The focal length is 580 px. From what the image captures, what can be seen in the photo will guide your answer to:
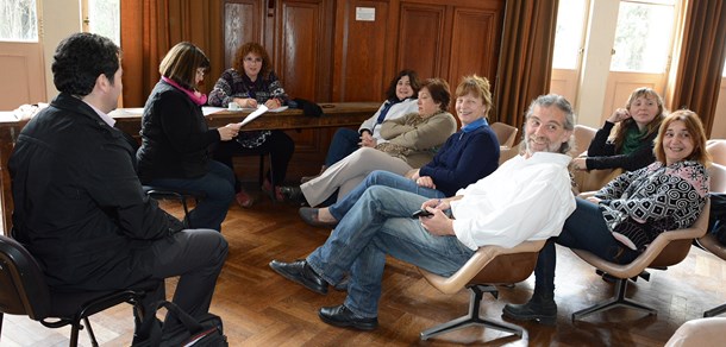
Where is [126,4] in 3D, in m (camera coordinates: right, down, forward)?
(-1.78, -1.28, 4.39)

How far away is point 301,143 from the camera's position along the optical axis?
17.2 feet

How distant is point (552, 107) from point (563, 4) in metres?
4.63

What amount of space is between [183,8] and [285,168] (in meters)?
1.47

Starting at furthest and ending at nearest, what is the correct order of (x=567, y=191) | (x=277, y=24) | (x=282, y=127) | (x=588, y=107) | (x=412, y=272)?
(x=588, y=107)
(x=277, y=24)
(x=282, y=127)
(x=412, y=272)
(x=567, y=191)

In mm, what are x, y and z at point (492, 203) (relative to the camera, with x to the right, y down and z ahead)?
(499, 117, 2256)

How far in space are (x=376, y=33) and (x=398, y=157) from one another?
1.87m

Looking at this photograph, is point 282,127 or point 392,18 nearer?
point 282,127

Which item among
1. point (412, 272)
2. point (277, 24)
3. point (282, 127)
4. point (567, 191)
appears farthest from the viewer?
point (277, 24)

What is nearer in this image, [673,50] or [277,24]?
[277,24]

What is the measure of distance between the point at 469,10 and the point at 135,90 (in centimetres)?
314

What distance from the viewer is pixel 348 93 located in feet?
17.3

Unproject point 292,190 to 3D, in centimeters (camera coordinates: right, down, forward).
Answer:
(-51, 12, 418)

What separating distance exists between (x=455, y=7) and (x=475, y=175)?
3115 mm

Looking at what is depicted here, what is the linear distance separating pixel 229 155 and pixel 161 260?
96.6 inches

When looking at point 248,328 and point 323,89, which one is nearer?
point 248,328

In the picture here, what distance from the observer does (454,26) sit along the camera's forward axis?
559 centimetres

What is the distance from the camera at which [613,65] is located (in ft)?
22.3

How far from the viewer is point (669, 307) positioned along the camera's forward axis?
9.89ft

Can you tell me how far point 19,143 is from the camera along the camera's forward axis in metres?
1.74

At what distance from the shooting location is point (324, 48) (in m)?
5.14

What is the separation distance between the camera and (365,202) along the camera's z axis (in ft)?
8.18

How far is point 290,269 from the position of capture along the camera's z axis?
115 inches
